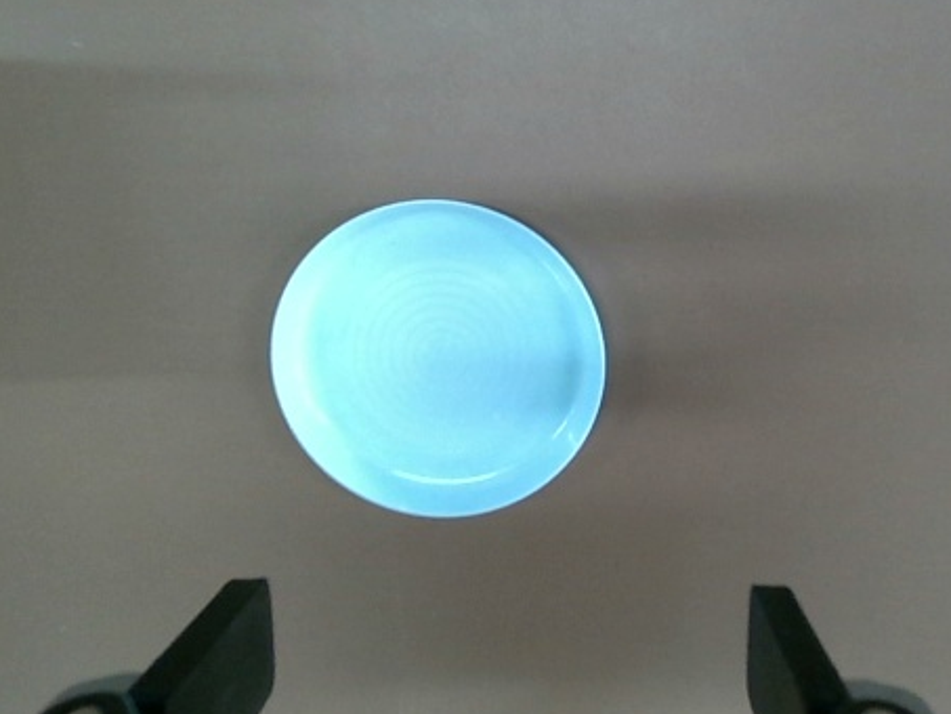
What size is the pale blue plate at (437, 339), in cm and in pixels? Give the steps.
True span ≈ 18.6 cm
Edge pixels: (271, 358), (603, 358)
Span in pixels = 603 − 271 = 332 px
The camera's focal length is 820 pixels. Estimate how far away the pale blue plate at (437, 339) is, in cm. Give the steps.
Distance from the camera = focal length × true span ÷ span in pixels = 820 × 18.6 ÷ 332 = 45.9 cm
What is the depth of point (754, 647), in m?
0.144
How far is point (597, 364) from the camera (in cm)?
46.1
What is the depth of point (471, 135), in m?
0.437
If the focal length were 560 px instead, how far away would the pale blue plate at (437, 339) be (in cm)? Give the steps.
Distance from the camera = focal length × true span ÷ span in pixels = 560 × 18.6 ÷ 332 = 31.4 cm
